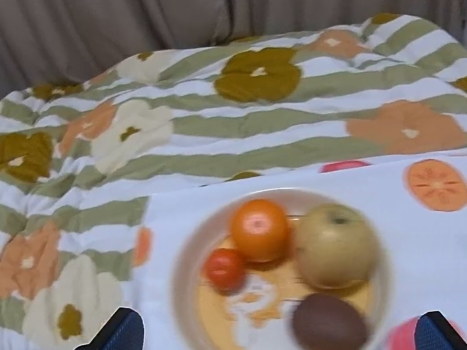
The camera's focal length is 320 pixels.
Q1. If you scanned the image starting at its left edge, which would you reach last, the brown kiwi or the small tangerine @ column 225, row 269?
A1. the brown kiwi

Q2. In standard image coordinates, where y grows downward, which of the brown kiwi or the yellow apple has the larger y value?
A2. the brown kiwi

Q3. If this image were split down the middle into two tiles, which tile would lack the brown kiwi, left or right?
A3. left

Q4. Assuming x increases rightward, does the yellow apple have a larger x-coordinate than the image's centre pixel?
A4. yes

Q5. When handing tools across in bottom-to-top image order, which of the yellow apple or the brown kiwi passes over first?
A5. the brown kiwi

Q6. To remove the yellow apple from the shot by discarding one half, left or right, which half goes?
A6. right

